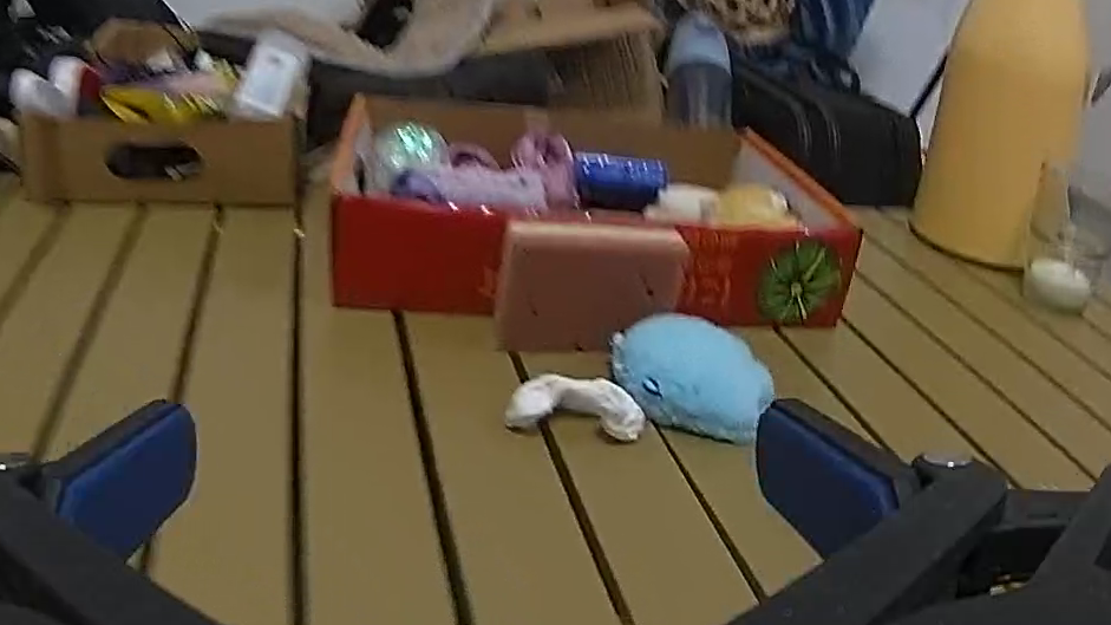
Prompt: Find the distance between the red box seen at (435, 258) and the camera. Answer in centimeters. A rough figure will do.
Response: approx. 49 centimeters

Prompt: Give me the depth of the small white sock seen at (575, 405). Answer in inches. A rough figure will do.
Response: approx. 16 inches

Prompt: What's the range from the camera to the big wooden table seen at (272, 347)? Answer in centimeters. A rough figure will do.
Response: approx. 45 centimeters

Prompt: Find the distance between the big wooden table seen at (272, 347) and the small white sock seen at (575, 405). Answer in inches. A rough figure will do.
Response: approx. 6 inches

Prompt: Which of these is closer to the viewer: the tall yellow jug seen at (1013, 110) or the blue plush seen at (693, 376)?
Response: the blue plush

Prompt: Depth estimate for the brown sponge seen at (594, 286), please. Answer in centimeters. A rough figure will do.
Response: approx. 46 centimeters

